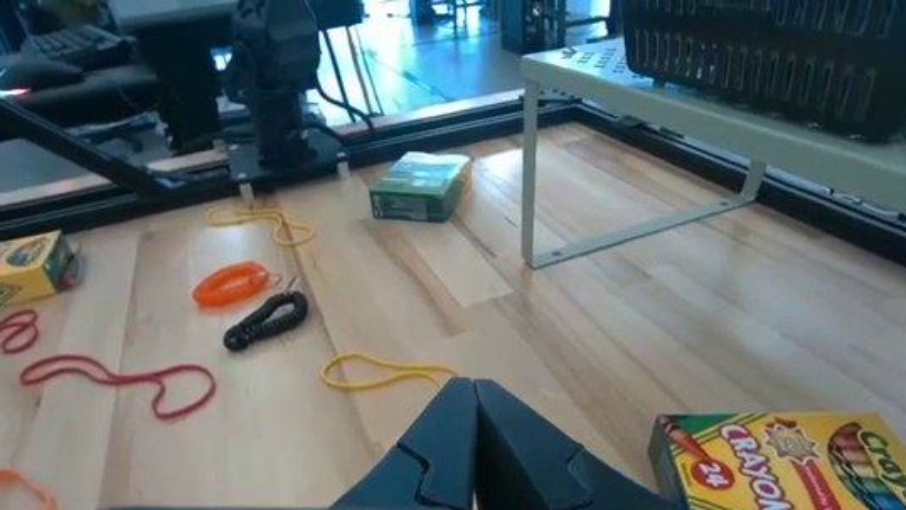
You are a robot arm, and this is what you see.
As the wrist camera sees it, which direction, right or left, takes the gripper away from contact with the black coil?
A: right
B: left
A
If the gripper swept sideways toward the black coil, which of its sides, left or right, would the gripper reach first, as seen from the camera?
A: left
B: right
B
